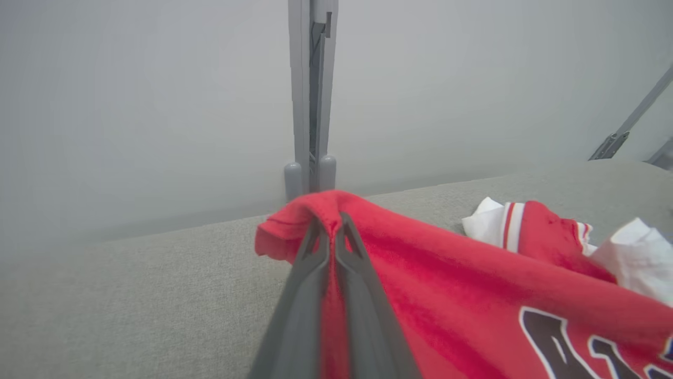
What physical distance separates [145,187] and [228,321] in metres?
0.402

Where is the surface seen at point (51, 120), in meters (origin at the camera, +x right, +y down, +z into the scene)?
(-0.401, -0.090, 0.355)

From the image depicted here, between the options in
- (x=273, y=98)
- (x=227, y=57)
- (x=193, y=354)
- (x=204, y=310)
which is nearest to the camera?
(x=193, y=354)

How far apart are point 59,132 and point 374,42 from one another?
499 mm

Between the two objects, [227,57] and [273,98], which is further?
[273,98]

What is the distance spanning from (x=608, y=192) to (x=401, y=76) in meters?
0.360

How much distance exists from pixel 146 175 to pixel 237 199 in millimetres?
169

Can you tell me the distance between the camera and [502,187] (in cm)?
34.9

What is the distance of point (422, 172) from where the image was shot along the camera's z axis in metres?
0.686

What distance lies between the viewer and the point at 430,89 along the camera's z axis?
1.691 ft

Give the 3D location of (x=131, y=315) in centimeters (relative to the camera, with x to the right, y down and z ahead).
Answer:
(-15.2, 10.0, 19.3)

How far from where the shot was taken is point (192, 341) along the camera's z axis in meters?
0.180

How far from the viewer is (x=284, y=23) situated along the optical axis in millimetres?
363

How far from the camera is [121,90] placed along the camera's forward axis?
1.175 ft

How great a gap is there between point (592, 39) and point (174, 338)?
878 millimetres

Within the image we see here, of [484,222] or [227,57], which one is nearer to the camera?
[484,222]

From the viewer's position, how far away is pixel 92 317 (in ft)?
0.624

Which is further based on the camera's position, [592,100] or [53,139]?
[592,100]

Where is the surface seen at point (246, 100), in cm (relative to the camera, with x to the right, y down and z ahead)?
(-13.9, -13.3, 42.2)

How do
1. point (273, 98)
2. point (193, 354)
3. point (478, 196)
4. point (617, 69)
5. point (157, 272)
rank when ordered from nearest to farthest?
point (193, 354), point (157, 272), point (478, 196), point (273, 98), point (617, 69)

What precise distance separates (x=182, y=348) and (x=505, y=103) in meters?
0.722

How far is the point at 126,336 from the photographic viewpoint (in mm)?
181

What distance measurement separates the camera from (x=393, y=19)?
40.8 centimetres
